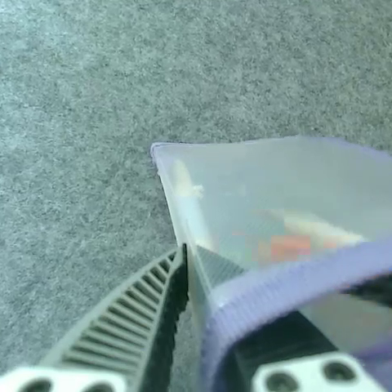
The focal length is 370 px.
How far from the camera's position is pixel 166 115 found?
28.6cm

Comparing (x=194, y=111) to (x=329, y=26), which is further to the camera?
(x=329, y=26)

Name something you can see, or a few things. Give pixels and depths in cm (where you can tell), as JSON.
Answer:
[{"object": "pouch", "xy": [309, 197]}, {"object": "grey carpet", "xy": [56, 122], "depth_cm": 26.7}]

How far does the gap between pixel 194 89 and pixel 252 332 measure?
0.239 meters

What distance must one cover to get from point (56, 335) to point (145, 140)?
0.475ft

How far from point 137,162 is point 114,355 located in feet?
0.661

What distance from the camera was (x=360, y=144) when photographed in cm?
32.0

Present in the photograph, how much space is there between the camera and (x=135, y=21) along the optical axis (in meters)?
0.293

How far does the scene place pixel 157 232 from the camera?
10.60 inches

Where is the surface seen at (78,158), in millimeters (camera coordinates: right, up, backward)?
(-83, 26, -266)

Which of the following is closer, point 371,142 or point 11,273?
point 11,273

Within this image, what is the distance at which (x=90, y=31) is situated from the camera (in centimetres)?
28.3

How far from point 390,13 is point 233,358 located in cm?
39.0

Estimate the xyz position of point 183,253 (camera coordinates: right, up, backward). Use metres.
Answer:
(-0.005, -0.022, -0.143)

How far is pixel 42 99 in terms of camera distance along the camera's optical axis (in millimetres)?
268

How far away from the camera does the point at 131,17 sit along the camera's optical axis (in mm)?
293

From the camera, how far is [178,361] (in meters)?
0.258

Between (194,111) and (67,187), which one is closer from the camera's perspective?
(67,187)
